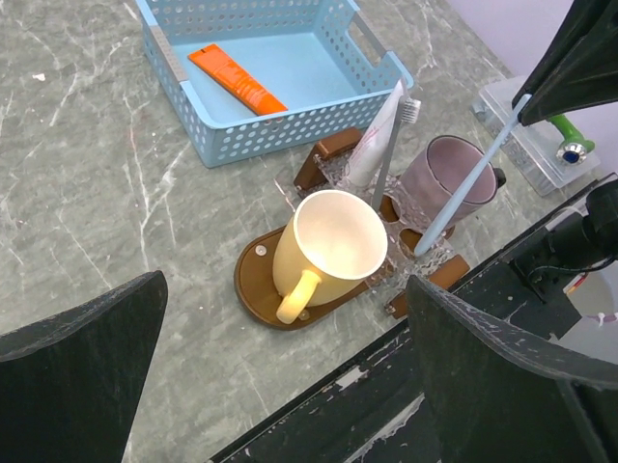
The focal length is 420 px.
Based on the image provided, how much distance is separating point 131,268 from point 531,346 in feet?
1.227

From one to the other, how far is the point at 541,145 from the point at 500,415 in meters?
0.691

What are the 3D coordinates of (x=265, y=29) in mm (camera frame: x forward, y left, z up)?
(597, 63, 290)

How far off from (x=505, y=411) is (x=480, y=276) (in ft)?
1.631

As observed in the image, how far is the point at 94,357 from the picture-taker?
9.7 cm

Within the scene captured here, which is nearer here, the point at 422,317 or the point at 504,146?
the point at 422,317

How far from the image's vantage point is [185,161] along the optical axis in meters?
0.468

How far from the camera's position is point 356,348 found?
43.3 cm

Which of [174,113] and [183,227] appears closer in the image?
[183,227]

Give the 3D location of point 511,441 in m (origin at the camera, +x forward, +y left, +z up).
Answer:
(0.075, -0.037, -0.038)

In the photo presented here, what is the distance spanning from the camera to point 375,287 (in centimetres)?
47.4

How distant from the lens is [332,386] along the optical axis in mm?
408

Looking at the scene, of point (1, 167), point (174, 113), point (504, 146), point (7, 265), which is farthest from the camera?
point (504, 146)

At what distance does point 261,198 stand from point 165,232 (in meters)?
0.115

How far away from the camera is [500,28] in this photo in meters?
0.824

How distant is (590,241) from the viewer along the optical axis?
0.537 metres

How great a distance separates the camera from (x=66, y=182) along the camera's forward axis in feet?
1.336

